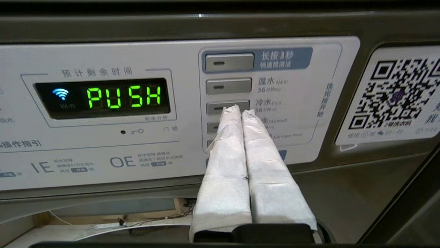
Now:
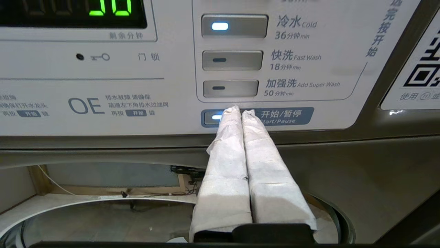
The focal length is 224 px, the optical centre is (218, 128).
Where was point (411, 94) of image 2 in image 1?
[354, 134]
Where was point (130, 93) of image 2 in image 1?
[155, 151]
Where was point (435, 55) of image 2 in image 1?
[364, 109]
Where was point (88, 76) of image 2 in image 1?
[127, 143]
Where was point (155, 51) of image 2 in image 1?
[175, 125]
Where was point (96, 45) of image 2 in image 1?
[135, 125]
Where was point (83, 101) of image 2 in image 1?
[121, 158]
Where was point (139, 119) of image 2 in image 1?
[160, 167]
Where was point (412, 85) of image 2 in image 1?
[354, 128]
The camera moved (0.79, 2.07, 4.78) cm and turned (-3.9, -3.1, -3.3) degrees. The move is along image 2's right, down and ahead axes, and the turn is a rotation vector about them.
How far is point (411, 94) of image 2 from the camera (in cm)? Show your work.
In image 1: (354, 134)
Lens distortion: small
Without the rotation = (354, 134) rotated by (3.9, 3.1, 3.3) degrees = (371, 127)
Parallax in x = 371 - 411 = -40 px
Pixels from centre = 371 - 218 = 153 px
Depth = (focal length * move right - pixels from centre * move ahead) / parallax = (224 * 0.79 - 153 * 4.78) / (-40) = (176.96 - 731.34) / (-40) = -554.38 / (-40) = 13.9 cm
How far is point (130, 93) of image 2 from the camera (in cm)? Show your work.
In image 1: (155, 151)
Lens distortion: small
Without the rotation = (155, 151) rotated by (3.9, 3.1, 3.3) degrees = (167, 132)
Parallax in y = 132 - 93 = 39 px
Pixels from centre = 132 - 128 = 4 px
Depth = (focal length * move down - pixels from centre * move ahead) / parallax = (224 * 2.07 - 4 * 4.78) / 39 = (463.68 - 19.12) / 39 = 444.56 / 39 = 11.4 cm
